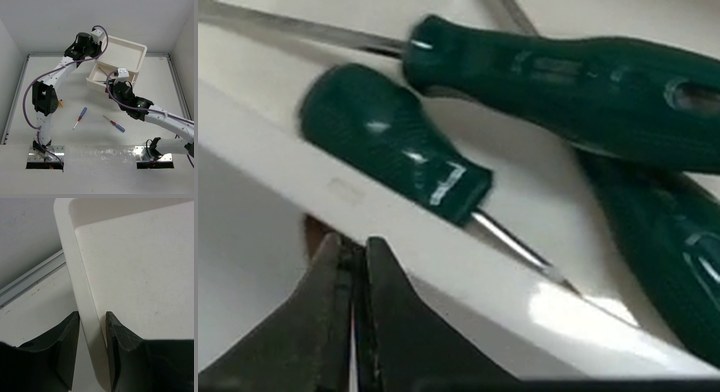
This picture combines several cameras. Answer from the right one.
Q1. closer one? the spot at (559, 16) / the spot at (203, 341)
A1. spot at (559, 16)

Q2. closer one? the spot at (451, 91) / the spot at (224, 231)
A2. spot at (451, 91)

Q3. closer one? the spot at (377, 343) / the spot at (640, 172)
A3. spot at (377, 343)

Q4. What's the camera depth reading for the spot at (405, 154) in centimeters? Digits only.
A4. 21.6

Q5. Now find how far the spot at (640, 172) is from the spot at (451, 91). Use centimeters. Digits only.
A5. 5.5

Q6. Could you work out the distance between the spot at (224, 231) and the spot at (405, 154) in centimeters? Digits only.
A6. 20.6

